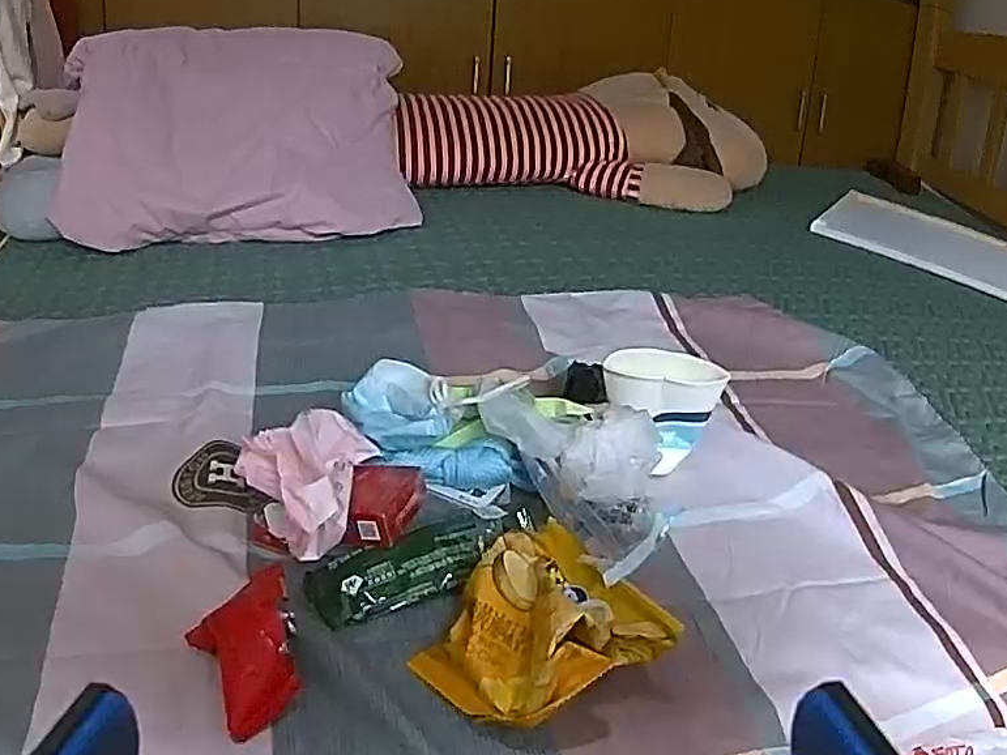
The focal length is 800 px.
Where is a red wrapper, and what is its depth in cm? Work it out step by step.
Position in the image: (251, 651)
Endpoints: (230, 597), (282, 712)
Size in the image = √((282 - 230)² + (712 - 597)²) = 126 px
Actual size ≈ 6.4 cm
Distance from the camera = focal length · actual size / size in the image = 800 · 6.4 / 126 = 40.6 cm
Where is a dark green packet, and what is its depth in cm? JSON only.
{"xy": [410, 578], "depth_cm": 46.1}
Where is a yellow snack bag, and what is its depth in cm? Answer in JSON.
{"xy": [540, 625], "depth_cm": 38.7}
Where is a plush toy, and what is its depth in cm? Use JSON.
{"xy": [571, 135], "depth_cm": 123.3}
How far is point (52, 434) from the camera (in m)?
0.586
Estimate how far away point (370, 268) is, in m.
0.920
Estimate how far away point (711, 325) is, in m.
0.807
